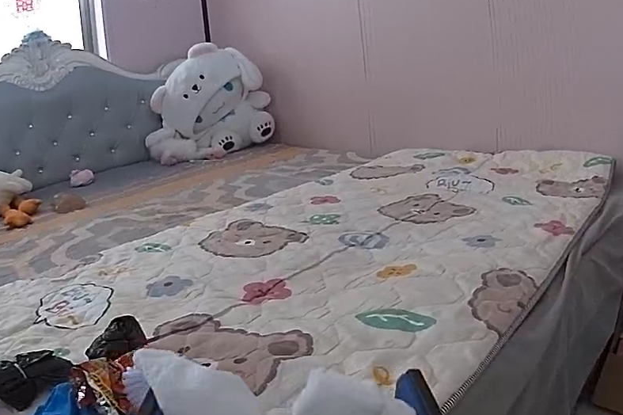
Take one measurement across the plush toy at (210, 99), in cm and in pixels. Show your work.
True span ≈ 53.8 cm
Edge pixels: (161, 116), (262, 82)
Span in the image = √((262 - 161)² + (116 - 82)²) = 107 px
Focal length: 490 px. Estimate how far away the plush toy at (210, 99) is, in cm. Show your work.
Depth = focal length × true span / span in the image = 490 × 53.8 / 107 = 246.4 cm
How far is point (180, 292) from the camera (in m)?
0.799
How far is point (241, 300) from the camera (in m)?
0.750
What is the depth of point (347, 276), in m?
0.804
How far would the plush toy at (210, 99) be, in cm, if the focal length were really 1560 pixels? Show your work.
Depth = focal length × true span / span in the image = 1560 × 53.8 / 107 = 784.4 cm
